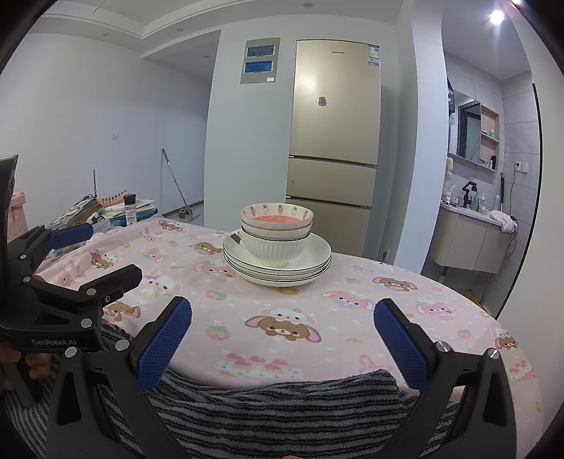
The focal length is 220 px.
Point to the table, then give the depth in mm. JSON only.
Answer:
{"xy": [352, 317], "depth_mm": 293}

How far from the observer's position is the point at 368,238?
1797mm

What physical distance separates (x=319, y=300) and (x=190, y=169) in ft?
12.188

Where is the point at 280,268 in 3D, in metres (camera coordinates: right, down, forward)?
(-0.001, 0.060, 0.392)

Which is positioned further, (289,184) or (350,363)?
(289,184)

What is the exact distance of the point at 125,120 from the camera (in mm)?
1915

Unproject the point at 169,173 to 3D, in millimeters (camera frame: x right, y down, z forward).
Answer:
(-1747, -963, 2966)

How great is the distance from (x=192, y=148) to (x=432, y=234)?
3650 mm

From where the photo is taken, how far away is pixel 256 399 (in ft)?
0.426

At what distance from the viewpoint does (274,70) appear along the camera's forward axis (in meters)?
1.497

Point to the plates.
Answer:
(278, 270)

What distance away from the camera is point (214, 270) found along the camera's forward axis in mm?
392

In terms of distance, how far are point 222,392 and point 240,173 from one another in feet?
6.255

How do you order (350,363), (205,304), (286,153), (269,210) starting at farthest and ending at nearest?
1. (286,153)
2. (269,210)
3. (205,304)
4. (350,363)

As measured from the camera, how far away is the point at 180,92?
2.638m

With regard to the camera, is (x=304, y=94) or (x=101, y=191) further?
(x=101, y=191)

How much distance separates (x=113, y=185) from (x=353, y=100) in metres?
2.680

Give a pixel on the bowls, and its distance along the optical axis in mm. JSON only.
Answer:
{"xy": [277, 225], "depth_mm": 321}

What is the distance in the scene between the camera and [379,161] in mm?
1566

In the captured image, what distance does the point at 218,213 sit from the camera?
6.831 feet
